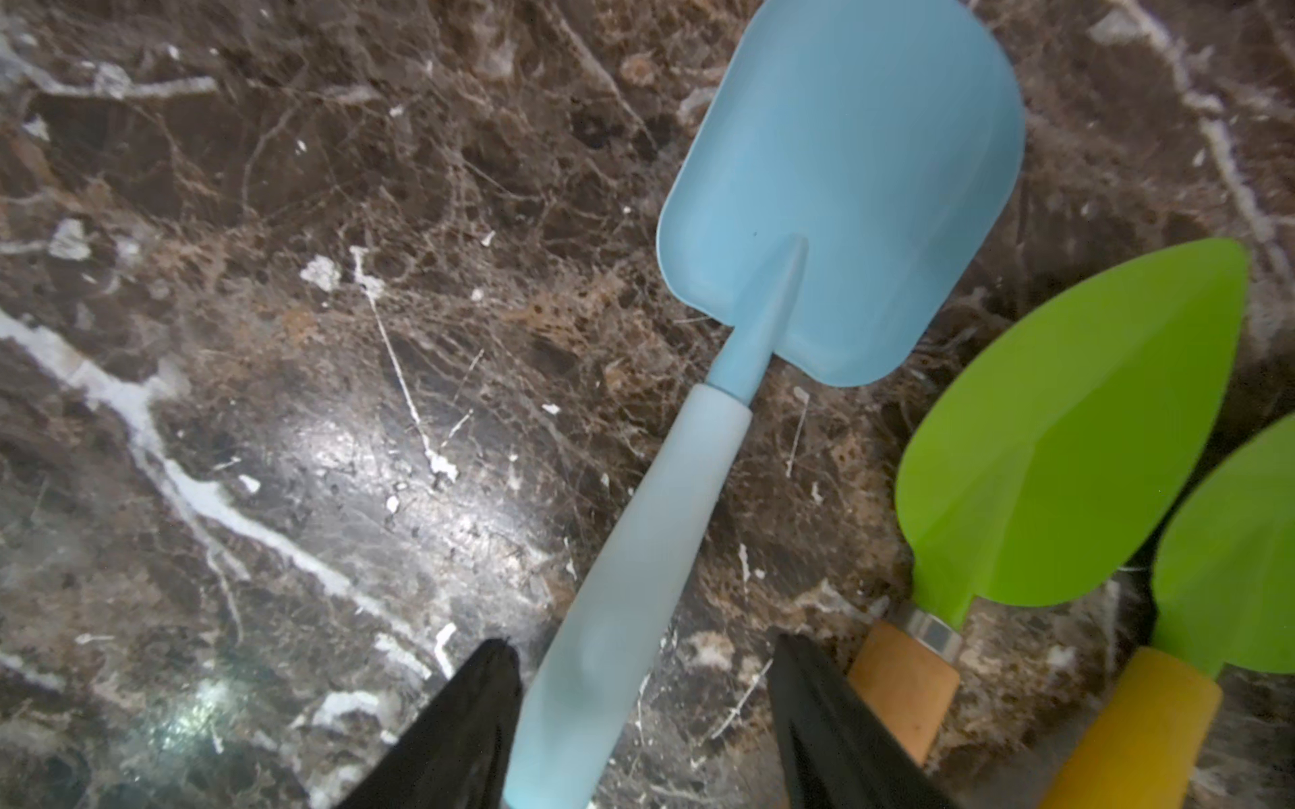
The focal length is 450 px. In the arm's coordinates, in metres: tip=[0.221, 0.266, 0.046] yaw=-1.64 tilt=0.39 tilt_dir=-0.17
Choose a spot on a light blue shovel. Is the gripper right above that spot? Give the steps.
Light blue shovel: at (840, 175)
Spot straight below the gripper: (646, 627)
Error right in the image ≈ 0.048 m
Error up in the image ≈ 0.102 m
Image right, in the arm's axes = (cos(yaw), sin(yaw)) = (cos(-1.64), sin(-1.64)) = (-0.069, -0.998)
Image up, in the arm's axes = (-sin(yaw), cos(yaw)) = (0.998, -0.069)
Move = error right × image right + error up × image up = 0.048 × (-0.069, -0.998) + 0.102 × (0.998, -0.069) = (0.098, -0.055) m
Goal = tip + move = (0.221, 0.266) + (0.098, -0.055) = (0.319, 0.211) m
Distance to move = √(0.098² + (-0.055)²) = 0.112 m
Lined up (within 0.02 m)? 0.112 ≥ 0.02, so no
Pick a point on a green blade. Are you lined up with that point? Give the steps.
Green blade: at (1051, 456)
Spot straight below the gripper: (646, 627)
Error right in the image ≈ 0.115 m
Error up in the image ≈ 0.034 m
Image right, in the arm's axes = (cos(yaw), sin(yaw)) = (cos(-1.64), sin(-1.64)) = (-0.069, -0.998)
Image up, in the arm's axes = (-sin(yaw), cos(yaw)) = (0.998, -0.069)
Move = error right × image right + error up × image up = 0.115 × (-0.069, -0.998) + 0.034 × (0.998, -0.069) = (0.026, -0.117) m
Goal = tip + move = (0.221, 0.266) + (0.026, -0.117) = (0.247, 0.149) m
Distance to move = √(0.026² + (-0.117)²) = 0.120 m
Lined up (within 0.02 m)? 0.120 ≥ 0.02, so no
